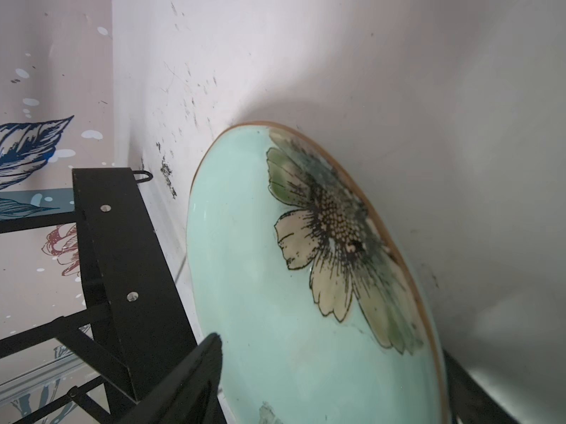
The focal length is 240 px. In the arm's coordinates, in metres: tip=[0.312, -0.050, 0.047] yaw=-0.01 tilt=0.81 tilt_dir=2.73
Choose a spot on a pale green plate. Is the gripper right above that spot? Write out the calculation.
Pale green plate: pixel (309, 299)
Spot straight below the gripper: (351, 316)
Error right in the image ≈ -0.028 m
Error up in the image ≈ -0.002 m
Image right, in the arm's axes = (cos(yaw), sin(yaw)) = (cos(-0.01), sin(-0.01)) = (1.000, -0.010)
Image up, in the arm's axes = (-sin(yaw), cos(yaw)) = (0.010, 1.000)
Move = error right * image right + error up * image up = -0.028 * (1.000, -0.010) + (-0.002) * (0.010, 1.000) = (-0.028, -0.002) m
Target = tip + move = (0.312, -0.050) + (-0.028, -0.002) = (0.284, -0.052) m
Length of the move = sqrt((-0.028)^2 + (-0.002)^2) = 0.028 m
Lined up (within 0.02 m)? 0.028 >= 0.02, so no
